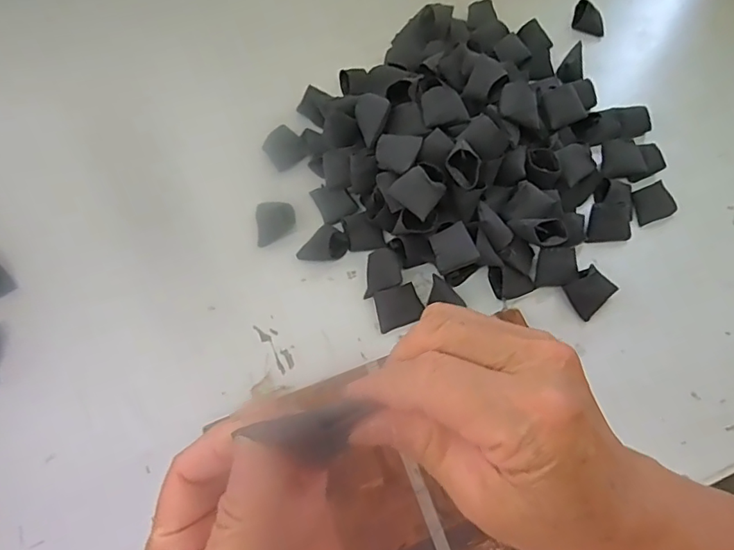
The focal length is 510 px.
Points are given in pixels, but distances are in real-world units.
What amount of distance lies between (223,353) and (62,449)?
13.7cm

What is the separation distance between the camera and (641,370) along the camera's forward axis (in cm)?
41.9

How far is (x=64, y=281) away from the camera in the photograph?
47.8cm

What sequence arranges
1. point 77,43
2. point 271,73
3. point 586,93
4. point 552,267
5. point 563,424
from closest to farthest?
point 563,424 < point 552,267 < point 586,93 < point 271,73 < point 77,43

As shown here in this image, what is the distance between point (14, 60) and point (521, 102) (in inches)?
26.87

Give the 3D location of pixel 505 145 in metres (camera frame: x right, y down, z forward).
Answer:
(0.125, -0.116, 0.449)

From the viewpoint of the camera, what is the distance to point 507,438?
0.483 ft

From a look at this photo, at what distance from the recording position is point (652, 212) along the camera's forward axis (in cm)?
48.0

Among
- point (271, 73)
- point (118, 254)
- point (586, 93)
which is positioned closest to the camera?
point (118, 254)

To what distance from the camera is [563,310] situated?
1.438 feet

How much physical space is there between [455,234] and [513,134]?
11.2cm

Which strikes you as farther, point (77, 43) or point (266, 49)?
point (77, 43)

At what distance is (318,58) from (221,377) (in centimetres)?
38.4

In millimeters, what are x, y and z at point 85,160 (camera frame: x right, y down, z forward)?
(-292, -120, 559)

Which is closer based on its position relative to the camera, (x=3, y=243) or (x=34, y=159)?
(x=3, y=243)

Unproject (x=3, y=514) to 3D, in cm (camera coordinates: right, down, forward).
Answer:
(-26.3, 17.4, 39.3)

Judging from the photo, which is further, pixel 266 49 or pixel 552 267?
pixel 266 49

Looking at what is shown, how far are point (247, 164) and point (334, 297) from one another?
7.19 inches

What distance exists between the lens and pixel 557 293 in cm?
44.1

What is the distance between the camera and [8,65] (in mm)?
719

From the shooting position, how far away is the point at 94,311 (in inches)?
18.19

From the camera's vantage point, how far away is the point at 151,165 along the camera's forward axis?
0.56 metres

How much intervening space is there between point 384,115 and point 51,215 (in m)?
0.34
